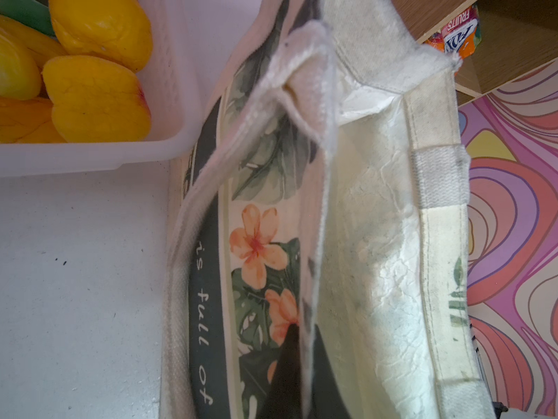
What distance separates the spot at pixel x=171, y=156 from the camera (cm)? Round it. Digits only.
19

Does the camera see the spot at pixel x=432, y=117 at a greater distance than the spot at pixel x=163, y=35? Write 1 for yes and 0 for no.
0

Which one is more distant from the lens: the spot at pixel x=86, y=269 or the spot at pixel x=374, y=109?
spot at pixel x=86, y=269

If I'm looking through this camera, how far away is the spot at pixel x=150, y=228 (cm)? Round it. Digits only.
27

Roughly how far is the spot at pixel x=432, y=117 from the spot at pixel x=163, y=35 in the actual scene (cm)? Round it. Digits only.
23

